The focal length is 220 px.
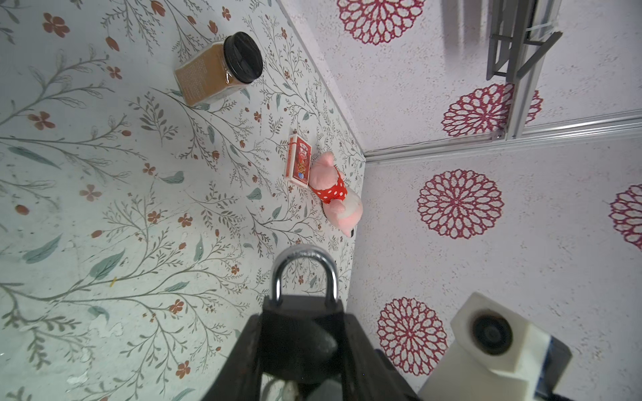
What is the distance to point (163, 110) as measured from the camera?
0.263 metres

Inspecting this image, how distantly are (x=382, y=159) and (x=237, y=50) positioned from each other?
27.91 inches

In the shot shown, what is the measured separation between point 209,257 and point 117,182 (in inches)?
5.27

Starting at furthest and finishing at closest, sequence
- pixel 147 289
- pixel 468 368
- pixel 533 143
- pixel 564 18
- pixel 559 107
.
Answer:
1. pixel 533 143
2. pixel 559 107
3. pixel 564 18
4. pixel 147 289
5. pixel 468 368

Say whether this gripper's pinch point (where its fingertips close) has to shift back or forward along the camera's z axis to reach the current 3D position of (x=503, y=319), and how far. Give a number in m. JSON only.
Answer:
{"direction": "forward", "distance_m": 0.032}

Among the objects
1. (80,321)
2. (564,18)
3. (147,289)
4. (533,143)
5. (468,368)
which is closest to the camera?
(468,368)

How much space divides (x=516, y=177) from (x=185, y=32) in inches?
31.74

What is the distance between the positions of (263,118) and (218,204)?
170 mm

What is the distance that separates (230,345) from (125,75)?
0.346 m

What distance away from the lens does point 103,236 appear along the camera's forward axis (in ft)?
0.710

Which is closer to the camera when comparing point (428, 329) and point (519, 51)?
point (519, 51)

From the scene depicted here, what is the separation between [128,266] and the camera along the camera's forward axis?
0.232m

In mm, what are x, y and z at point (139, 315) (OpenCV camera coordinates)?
(-171, 116, 238)

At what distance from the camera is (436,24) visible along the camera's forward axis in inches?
18.11

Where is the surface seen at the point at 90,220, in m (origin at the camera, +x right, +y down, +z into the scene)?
(-0.196, 0.019, 0.209)

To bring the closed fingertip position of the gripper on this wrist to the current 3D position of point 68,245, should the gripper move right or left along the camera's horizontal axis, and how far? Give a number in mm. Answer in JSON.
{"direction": "left", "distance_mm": 203}

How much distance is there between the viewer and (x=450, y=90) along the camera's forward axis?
57.3cm

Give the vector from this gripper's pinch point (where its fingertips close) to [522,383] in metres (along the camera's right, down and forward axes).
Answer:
(0.112, 0.036, 0.018)

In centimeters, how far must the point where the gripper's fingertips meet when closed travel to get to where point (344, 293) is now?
60.3

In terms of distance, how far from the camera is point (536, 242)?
1.750 feet

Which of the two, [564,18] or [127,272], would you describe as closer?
[127,272]

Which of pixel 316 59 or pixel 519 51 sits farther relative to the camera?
pixel 316 59

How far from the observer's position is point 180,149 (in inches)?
10.95

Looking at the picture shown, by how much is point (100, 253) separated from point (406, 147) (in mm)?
824

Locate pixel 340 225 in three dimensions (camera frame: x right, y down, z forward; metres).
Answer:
(0.088, 0.058, 0.524)

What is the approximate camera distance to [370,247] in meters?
0.750

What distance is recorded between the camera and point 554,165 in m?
0.570
